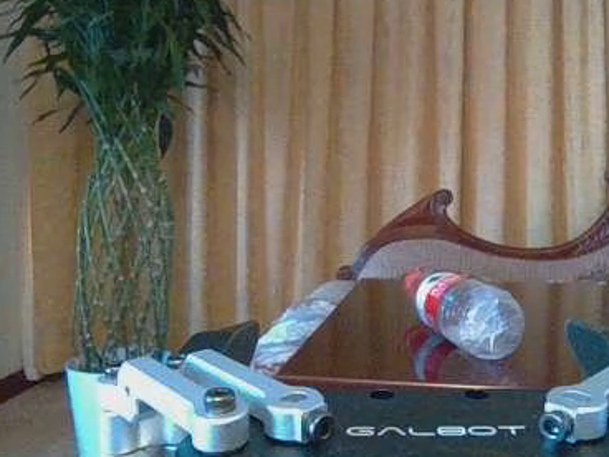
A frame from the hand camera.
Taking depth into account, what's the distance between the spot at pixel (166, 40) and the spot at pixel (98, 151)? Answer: 0.40 meters.
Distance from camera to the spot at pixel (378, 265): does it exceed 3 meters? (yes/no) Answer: No.
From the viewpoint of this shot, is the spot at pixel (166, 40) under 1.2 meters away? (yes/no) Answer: No.
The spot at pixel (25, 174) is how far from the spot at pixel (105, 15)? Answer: 1.24 meters.
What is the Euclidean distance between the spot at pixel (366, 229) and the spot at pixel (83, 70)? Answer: 1.21 meters.
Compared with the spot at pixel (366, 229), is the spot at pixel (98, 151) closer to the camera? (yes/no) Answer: Yes.
